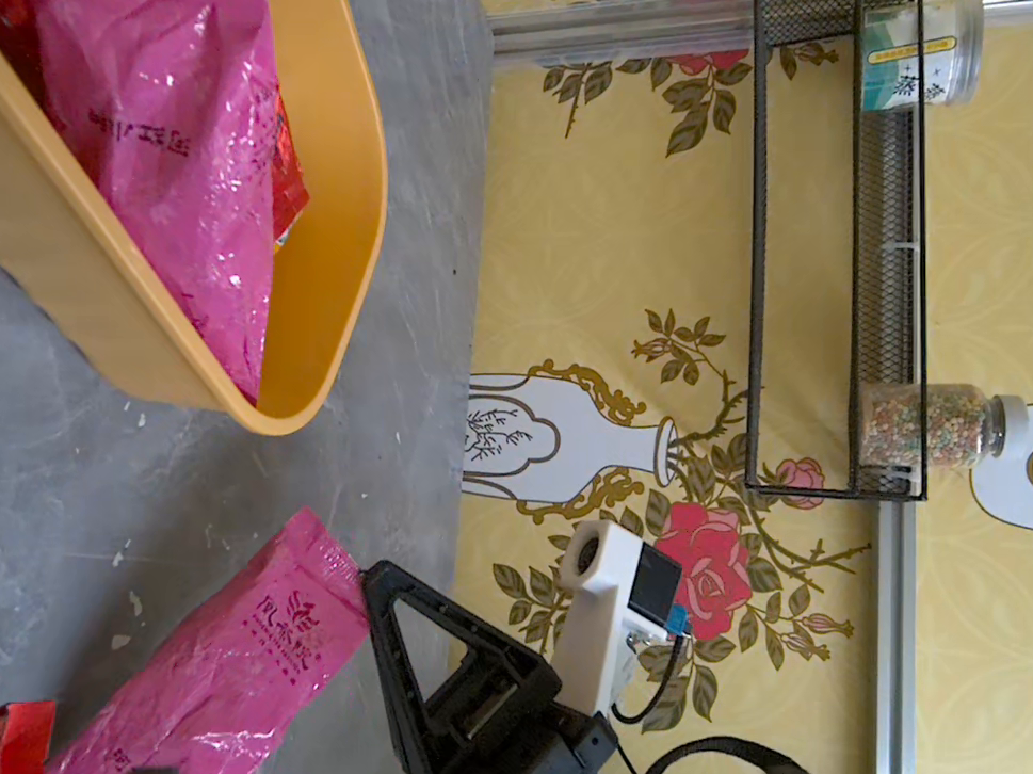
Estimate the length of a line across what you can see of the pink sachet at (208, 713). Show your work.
Physical span ≈ 5.2 cm
Opposite edges: (151, 659), (260, 762)
Apparent span = sqrt((260 - 151)^2 + (762 - 659)^2) = 150 px
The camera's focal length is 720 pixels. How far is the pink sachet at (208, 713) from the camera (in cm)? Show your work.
Distance from the camera = focal length * physical span / apparent span = 720 * 5.2 / 150 = 25.0 cm
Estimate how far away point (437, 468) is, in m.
0.64
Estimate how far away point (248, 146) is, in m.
0.19
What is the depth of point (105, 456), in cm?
26.0
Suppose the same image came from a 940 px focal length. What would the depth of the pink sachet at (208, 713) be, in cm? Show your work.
Distance from the camera = focal length * physical span / apparent span = 940 * 5.2 / 150 = 32.6 cm
